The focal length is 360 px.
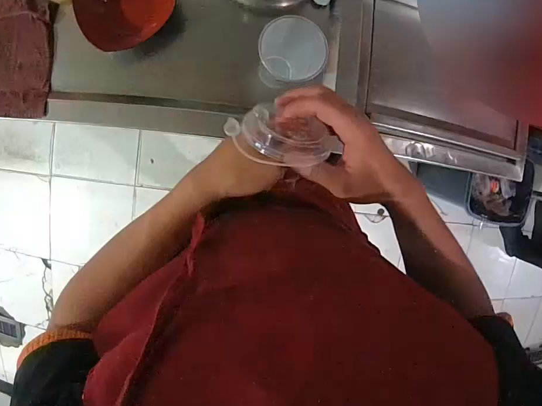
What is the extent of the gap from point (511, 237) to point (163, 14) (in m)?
1.92

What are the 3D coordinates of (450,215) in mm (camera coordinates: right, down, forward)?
(881, 68, 1621)

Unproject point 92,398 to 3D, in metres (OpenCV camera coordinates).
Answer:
(-0.105, 0.122, 0.178)

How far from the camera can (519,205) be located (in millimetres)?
1187

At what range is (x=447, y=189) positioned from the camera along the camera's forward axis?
1555 mm

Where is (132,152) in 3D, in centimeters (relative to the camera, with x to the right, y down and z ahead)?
(-56.2, -20.6, 138.6)

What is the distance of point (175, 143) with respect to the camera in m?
1.41

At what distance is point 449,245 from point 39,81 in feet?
2.32

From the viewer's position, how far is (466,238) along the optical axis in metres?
1.64

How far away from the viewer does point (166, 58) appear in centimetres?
59.5

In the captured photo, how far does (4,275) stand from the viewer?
4.603 ft

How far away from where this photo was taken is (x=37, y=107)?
0.54 m

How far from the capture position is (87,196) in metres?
1.41

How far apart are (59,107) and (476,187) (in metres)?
1.24

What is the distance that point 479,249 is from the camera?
5.392 ft
